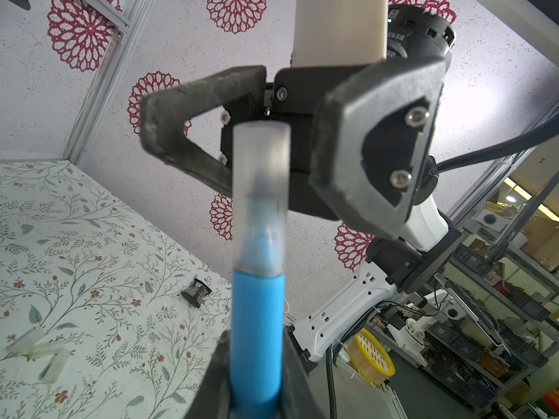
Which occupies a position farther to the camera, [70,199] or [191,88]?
[70,199]

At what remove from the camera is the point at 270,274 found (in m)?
0.063

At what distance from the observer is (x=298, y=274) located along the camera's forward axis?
2.513 feet

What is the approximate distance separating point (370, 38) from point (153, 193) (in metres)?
0.767

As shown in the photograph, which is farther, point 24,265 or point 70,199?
point 70,199

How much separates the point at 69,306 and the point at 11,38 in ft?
1.693

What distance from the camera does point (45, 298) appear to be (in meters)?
0.345

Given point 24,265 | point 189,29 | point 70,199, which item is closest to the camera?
point 24,265

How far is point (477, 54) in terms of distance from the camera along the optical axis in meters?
0.630

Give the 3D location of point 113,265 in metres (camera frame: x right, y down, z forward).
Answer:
(-0.364, 0.115, 0.480)

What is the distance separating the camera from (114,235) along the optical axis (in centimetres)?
54.9

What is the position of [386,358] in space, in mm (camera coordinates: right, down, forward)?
(374, 498, 885)

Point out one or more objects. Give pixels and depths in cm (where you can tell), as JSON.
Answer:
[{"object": "translucent pen cap", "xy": [261, 188]}, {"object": "blue pen", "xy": [256, 326], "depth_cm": 6.4}]

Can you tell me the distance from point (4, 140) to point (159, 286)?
0.505 m

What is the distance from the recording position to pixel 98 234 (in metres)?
0.518

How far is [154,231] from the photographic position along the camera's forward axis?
2.183ft

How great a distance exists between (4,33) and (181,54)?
1.201 feet

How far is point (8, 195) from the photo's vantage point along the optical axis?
434mm
